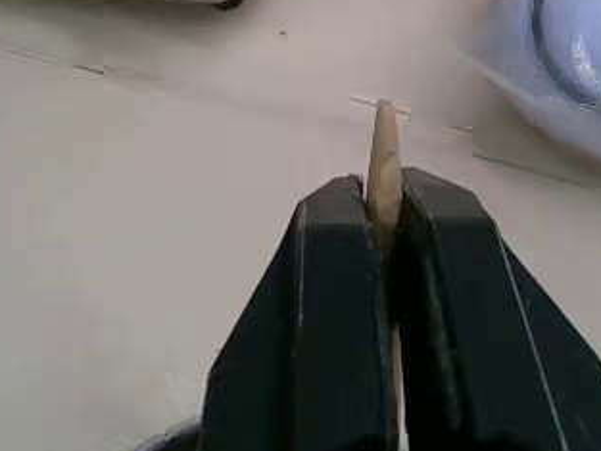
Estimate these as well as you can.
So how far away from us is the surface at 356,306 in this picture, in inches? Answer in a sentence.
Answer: The camera sees the surface at 356,306 at a depth of 2.7 inches.
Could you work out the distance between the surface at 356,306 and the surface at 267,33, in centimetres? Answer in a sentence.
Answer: The Euclidean distance from the surface at 356,306 to the surface at 267,33 measures 27.7 centimetres.
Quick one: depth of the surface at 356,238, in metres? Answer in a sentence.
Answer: The surface at 356,238 sits 0.075 metres from the camera.
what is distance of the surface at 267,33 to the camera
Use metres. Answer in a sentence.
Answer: Relative to the camera, the surface at 267,33 sits at a depth of 0.329 metres.
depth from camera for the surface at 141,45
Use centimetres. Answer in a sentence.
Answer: The camera is separated from the surface at 141,45 by 32.9 centimetres.
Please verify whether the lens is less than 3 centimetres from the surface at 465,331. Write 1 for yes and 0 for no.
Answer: 0
